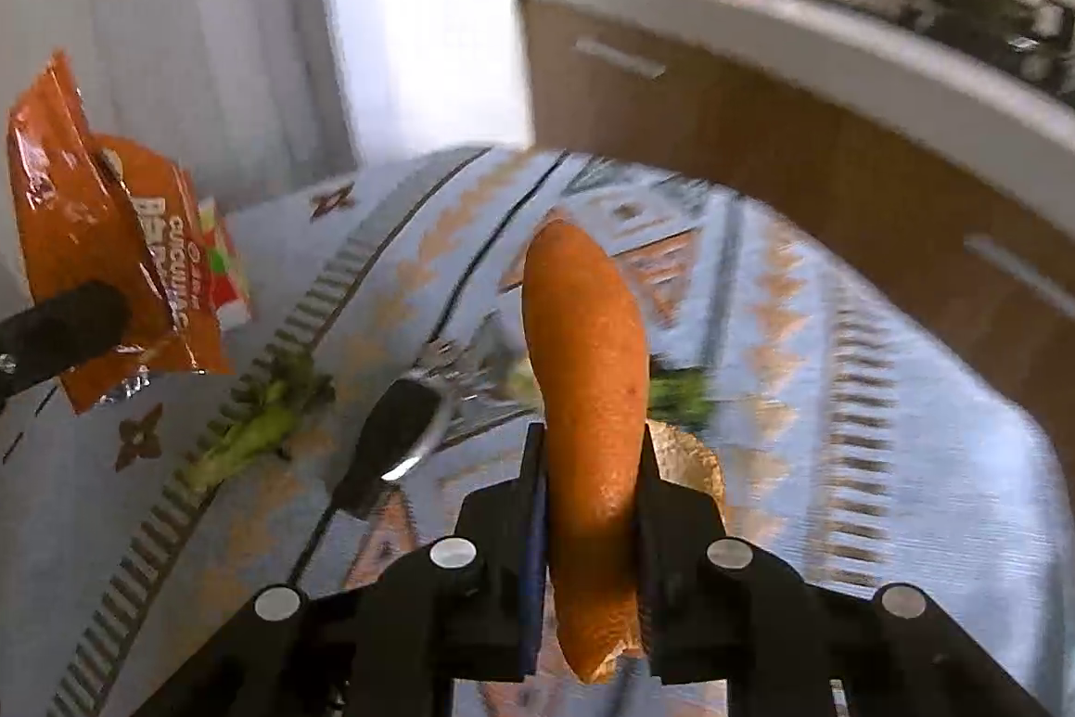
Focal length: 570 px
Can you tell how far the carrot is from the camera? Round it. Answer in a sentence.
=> In this image, the depth of the carrot is roughly 10 centimeters.
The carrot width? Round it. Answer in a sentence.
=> To fit around the carrot, the fingers should spread 2 centimeters.
